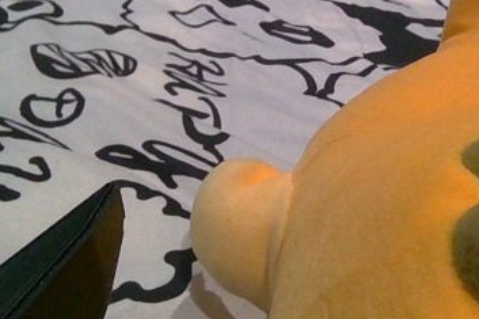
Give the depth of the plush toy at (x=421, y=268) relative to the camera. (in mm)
Somewhere near 81 millimetres.
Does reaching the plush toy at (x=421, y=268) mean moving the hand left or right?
Right, I think.
